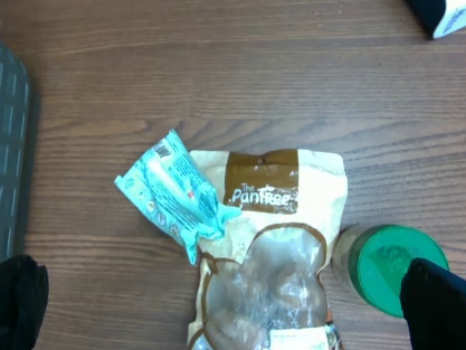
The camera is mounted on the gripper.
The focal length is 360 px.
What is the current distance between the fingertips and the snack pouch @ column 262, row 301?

Approx. 24 centimetres

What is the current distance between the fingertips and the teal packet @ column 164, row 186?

Approx. 24 centimetres

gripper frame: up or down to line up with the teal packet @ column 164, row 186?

Down

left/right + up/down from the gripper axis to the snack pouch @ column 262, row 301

Right by 4 centimetres, then down by 18 centimetres

